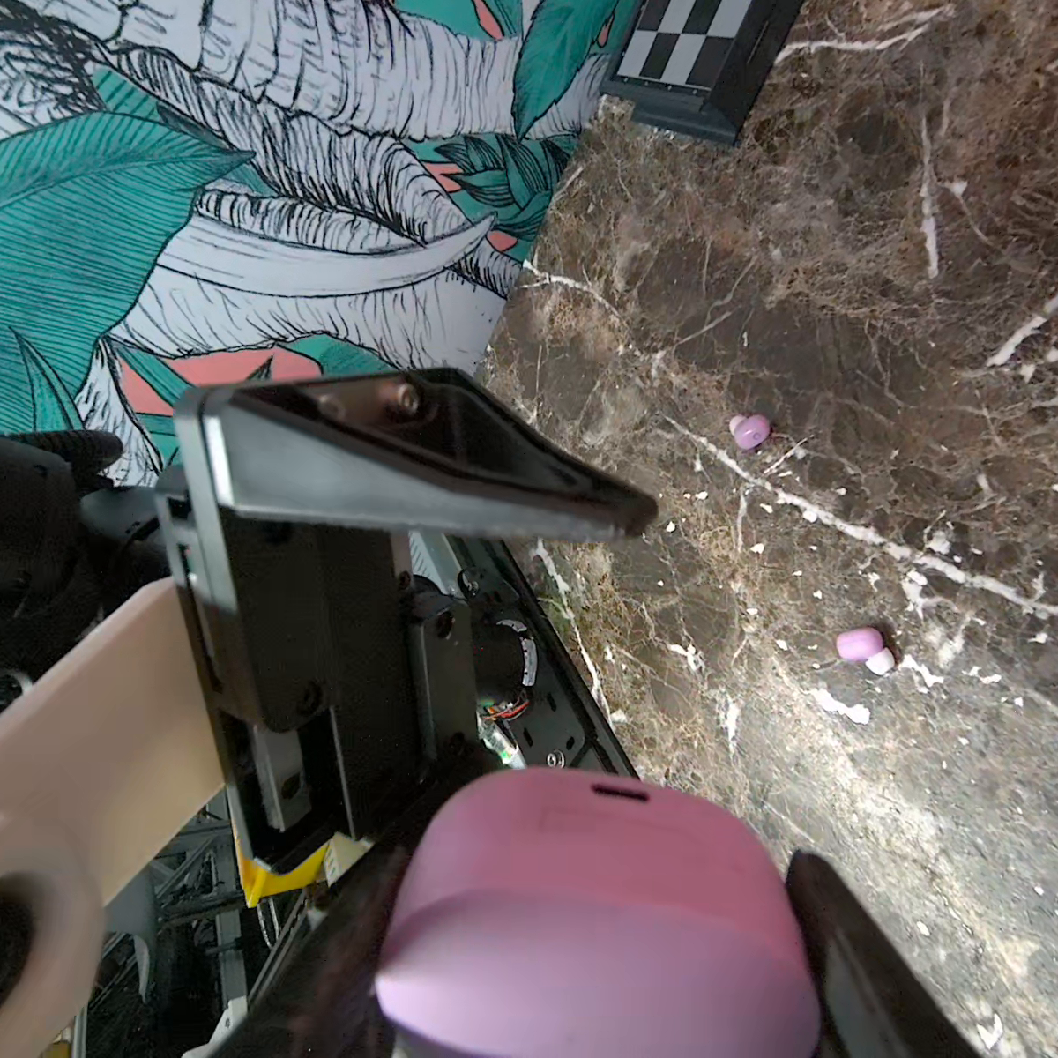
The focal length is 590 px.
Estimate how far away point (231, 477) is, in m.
0.111
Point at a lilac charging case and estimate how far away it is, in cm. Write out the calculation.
Pixel: (592, 923)
Edges: (393, 912), (792, 912)
Apparent size = 792 - 393 = 399 px
True size ≈ 5.1 cm
Distance from the camera = focal length * true size / apparent size = 590 * 5.1 / 399 = 7.5 cm
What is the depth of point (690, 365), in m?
0.409
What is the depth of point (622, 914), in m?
0.070
